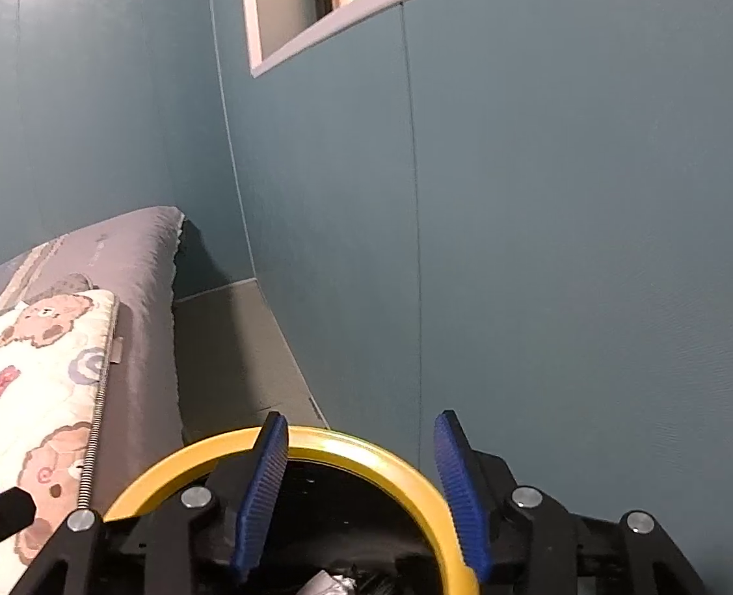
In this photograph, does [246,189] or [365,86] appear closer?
[365,86]

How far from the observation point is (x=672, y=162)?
0.110 meters

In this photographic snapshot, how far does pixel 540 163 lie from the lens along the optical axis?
177 millimetres

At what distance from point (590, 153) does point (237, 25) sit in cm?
106.9

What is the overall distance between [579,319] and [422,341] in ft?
0.618

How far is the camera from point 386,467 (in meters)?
0.271

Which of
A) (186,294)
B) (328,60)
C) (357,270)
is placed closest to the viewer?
(328,60)

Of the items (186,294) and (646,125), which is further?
(186,294)

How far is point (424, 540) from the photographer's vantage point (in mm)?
248

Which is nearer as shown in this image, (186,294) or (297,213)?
(297,213)

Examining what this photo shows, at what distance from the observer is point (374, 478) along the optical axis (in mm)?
273

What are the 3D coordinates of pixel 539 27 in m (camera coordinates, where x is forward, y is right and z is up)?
(0.143, 0.081, 0.127)

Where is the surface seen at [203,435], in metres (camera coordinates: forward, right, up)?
(1.003, -0.456, -0.380)

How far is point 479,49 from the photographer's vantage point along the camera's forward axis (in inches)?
7.27

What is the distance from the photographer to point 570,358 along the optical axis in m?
0.191

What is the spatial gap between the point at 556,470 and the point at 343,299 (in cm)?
39.3

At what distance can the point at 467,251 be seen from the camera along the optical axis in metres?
0.258

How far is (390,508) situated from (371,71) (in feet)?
1.163

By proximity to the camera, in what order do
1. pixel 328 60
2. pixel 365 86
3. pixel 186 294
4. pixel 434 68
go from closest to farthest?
pixel 434 68 < pixel 365 86 < pixel 328 60 < pixel 186 294

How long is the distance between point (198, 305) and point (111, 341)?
3.764 ft

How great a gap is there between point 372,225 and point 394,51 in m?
0.178

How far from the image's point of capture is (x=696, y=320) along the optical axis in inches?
4.56

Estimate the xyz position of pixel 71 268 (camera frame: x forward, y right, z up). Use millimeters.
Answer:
(923, -850, 97)
